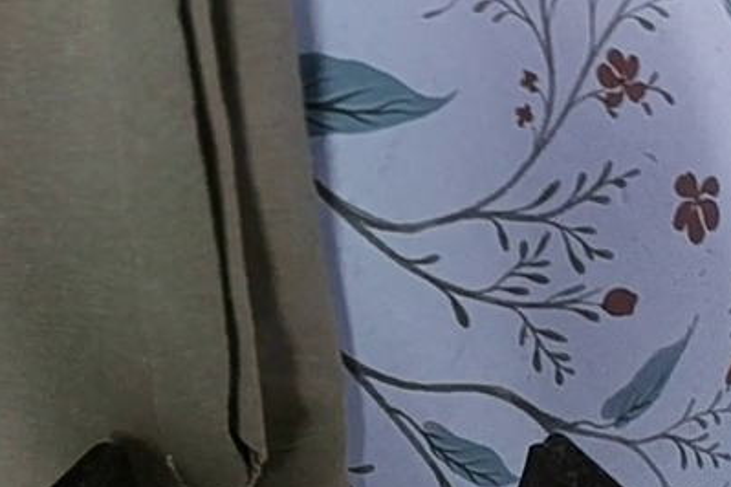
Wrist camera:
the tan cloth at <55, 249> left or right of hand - Left.
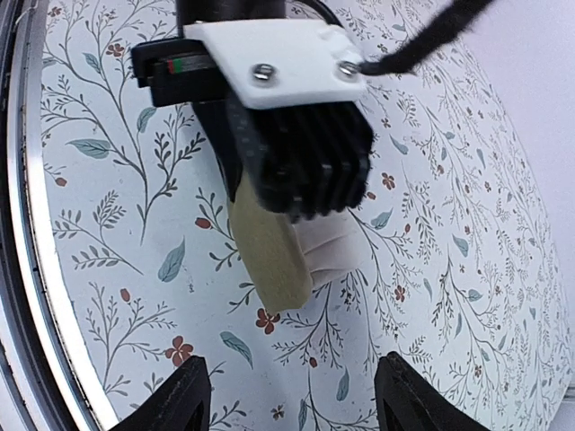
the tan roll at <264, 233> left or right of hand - Left.
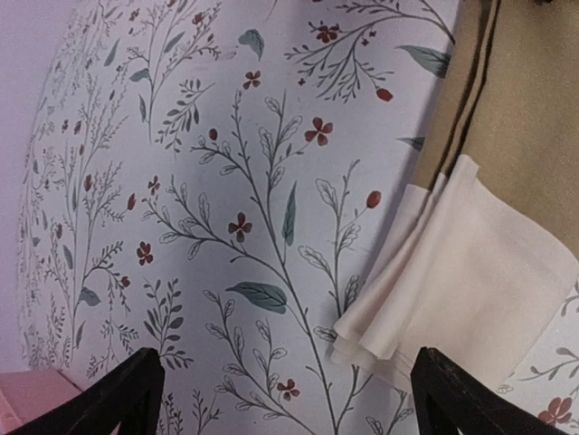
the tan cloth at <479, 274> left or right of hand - Right.
